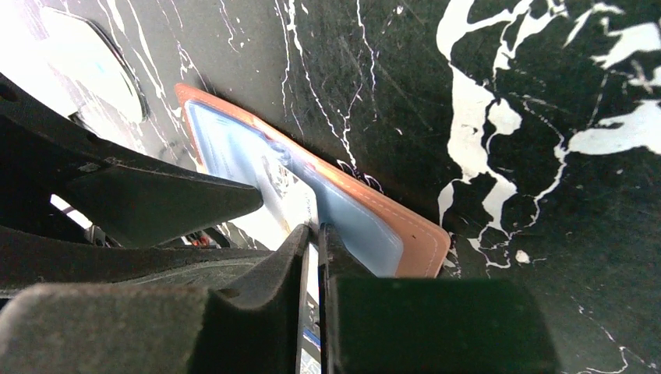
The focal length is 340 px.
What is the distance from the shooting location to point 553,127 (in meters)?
0.07

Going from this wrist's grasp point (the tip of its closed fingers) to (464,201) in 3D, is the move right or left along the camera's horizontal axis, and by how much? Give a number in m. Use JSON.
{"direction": "right", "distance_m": 0.048}

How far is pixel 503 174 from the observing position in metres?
0.09

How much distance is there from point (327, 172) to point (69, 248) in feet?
0.29

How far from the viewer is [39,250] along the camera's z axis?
96 millimetres

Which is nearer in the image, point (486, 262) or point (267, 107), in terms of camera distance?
point (486, 262)

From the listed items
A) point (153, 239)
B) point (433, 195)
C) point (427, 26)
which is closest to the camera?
point (427, 26)

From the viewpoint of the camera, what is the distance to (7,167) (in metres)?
0.12

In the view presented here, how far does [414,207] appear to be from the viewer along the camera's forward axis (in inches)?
4.61

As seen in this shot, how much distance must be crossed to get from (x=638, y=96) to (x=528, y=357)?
0.192 ft

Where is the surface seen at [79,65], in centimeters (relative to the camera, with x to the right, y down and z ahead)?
(-23.5, -11.7, 31.2)

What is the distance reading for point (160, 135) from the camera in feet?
0.90

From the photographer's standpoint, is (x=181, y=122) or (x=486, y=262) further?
(x=181, y=122)

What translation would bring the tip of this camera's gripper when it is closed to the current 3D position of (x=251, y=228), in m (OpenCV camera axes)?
(-0.046, 0.008, 0.080)

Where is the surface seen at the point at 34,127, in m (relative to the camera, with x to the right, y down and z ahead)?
(-0.108, -0.023, 0.122)

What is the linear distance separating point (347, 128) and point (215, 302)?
88 millimetres

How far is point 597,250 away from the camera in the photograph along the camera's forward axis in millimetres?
81

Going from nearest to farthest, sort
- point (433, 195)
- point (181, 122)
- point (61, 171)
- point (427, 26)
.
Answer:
point (427, 26) < point (433, 195) < point (61, 171) < point (181, 122)

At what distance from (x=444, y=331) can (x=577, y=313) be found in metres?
0.09

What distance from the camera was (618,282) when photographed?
8.2 centimetres

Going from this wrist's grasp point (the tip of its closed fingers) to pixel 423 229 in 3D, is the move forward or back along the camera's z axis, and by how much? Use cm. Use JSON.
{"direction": "back", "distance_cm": 3.6}

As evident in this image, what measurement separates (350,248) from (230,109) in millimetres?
86

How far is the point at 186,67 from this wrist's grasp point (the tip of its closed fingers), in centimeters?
10.9

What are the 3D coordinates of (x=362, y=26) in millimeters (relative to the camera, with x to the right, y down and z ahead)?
(8, -44, 91)

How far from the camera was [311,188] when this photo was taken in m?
0.14

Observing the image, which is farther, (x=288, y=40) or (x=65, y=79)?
(x=65, y=79)

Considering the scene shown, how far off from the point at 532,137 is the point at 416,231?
50 mm
